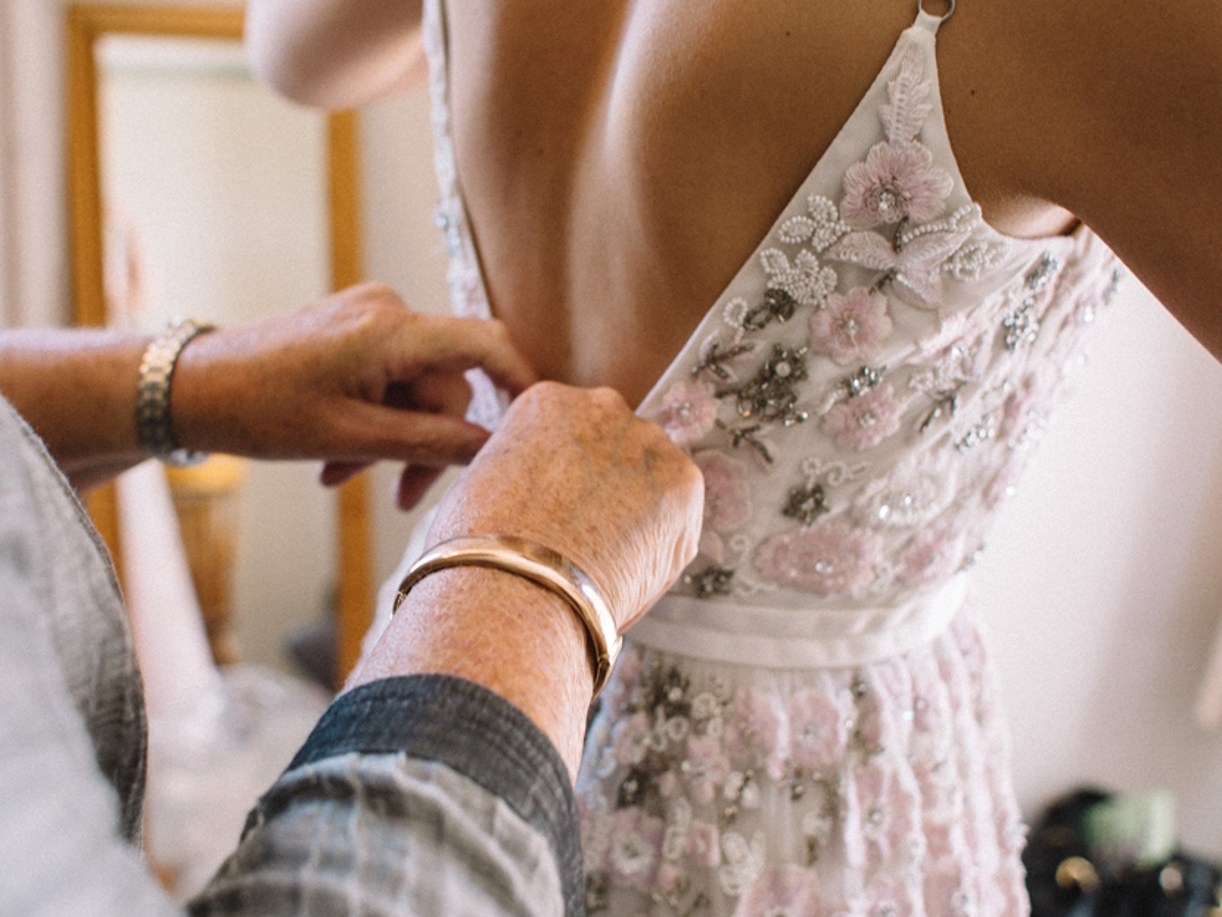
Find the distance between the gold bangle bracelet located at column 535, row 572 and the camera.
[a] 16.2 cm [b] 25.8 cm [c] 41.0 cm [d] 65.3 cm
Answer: c
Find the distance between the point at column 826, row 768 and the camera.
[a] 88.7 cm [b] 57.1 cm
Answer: b
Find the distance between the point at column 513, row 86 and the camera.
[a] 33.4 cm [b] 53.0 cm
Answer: b
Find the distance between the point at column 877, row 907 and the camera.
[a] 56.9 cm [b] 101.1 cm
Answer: a
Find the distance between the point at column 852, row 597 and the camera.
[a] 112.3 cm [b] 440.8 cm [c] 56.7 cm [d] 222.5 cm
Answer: c
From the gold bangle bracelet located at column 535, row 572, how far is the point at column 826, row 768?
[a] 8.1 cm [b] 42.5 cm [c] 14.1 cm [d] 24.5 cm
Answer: d
